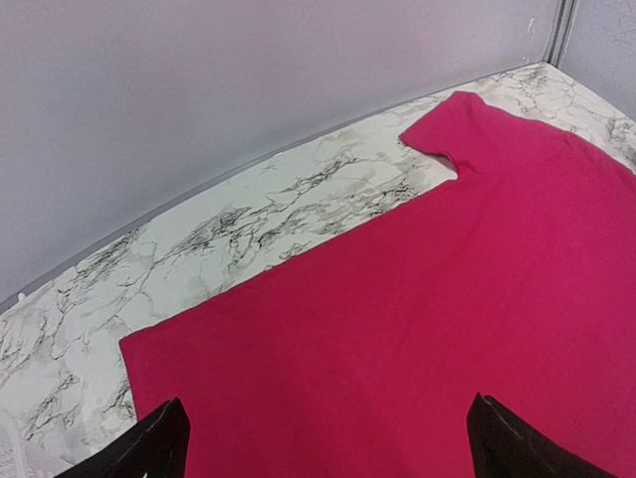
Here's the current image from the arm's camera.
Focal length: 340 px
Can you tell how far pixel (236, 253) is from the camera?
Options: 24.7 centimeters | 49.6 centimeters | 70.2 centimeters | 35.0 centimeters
35.0 centimeters
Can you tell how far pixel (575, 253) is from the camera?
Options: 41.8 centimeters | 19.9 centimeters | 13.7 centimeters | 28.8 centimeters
28.8 centimeters
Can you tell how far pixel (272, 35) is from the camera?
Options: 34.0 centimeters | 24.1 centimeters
34.0 centimeters
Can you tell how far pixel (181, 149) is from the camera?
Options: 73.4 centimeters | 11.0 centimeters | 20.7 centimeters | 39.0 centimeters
39.0 centimeters
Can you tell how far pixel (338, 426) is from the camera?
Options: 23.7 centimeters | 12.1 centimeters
23.7 centimeters
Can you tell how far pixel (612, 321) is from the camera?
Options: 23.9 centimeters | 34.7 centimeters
23.9 centimeters
